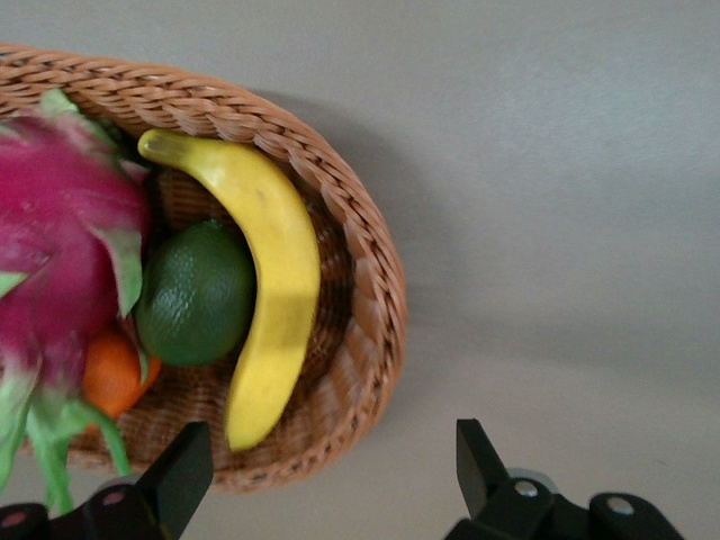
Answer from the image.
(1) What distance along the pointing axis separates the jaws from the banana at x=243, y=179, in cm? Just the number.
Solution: 6.1
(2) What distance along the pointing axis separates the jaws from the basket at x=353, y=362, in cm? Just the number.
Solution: 8.7
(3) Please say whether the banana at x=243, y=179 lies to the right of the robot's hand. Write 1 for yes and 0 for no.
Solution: 0
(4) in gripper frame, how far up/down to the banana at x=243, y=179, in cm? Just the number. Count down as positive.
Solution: -9.9
